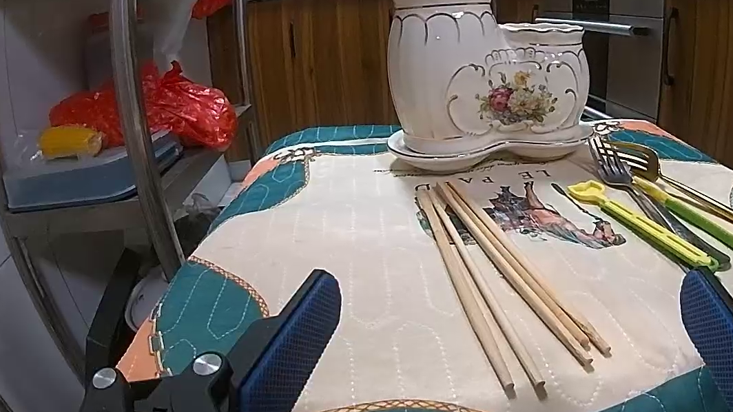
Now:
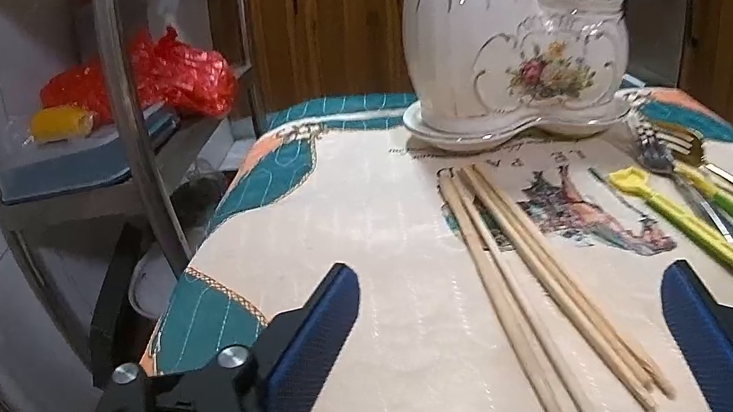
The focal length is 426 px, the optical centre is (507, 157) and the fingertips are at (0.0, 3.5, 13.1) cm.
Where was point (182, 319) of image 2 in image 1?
[180, 296]
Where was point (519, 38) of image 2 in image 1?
[487, 67]
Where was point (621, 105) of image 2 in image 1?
[587, 131]
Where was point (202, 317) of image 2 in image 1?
[199, 293]
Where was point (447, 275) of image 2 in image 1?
[416, 262]
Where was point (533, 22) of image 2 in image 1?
[500, 54]
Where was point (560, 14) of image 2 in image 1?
[524, 46]
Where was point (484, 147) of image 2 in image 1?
[458, 168]
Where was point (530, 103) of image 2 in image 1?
[499, 128]
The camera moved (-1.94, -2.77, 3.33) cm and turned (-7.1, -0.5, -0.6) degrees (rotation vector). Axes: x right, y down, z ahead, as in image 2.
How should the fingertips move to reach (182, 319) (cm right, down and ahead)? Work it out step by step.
Same point in image 1: (180, 296)
Lens distortion: too large to triangulate
Depth ≈ 14.9 cm
Right of the camera ≈ -15.7 cm
Down from the camera ≈ 7.8 cm
From the fingertips = (right, down, depth) − fingertips = (-15.7, 7.8, 14.9) − (0.0, 3.5, 13.1) = (-15.7, 4.3, 1.8) cm
Between the fingers? no
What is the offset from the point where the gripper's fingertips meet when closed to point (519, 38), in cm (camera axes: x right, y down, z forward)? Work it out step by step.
Same point in image 1: (487, 67)
Lens distortion: small
Without the rotation = (487, 67) rotated by (7.1, 0.5, 0.6) degrees = (491, 10)
Shift in x = 491 − 519 = -28 px
Pixels from centre = 491 − 507 = -16 px
Depth = (focal length × move right − pixels from centre × move ahead) ÷ shift = (426 × (-1.94) − (-16) × 3.33) ÷ (-28) = (-826.44 − (-53.28)) ÷ (-28) = -773.16 ÷ (-28) = 27.6 cm
Right of the camera ≈ 0.8 cm
Down from the camera ≈ -7.9 cm
From the fingertips = (right, down, depth) − fingertips = (0.8, -7.9, 27.6) − (0.0, 3.5, 13.1) = (0.8, -11.4, 14.5) cm
Between the fingers? no
